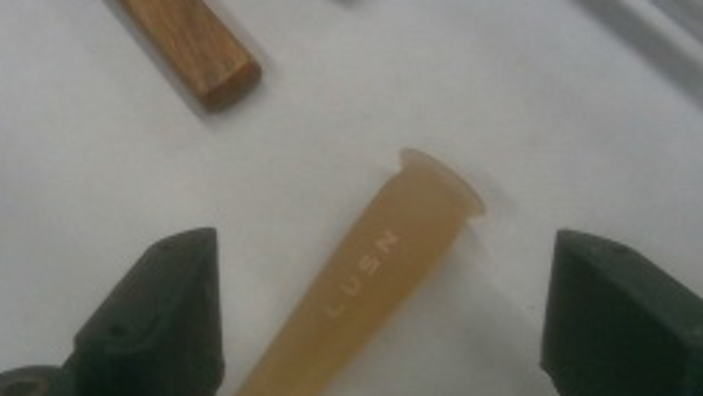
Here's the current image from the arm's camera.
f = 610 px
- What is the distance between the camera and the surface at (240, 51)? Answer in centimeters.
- That's 13.7 cm.
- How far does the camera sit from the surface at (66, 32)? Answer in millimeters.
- The surface at (66, 32) sits about 153 mm away.
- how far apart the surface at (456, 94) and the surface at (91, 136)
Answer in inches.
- 3.4 in or so.
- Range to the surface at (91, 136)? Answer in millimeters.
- Maybe 144 mm.
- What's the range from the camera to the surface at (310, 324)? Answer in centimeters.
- Depth: 11.5 cm.
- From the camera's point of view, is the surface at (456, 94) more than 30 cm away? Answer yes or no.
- No.
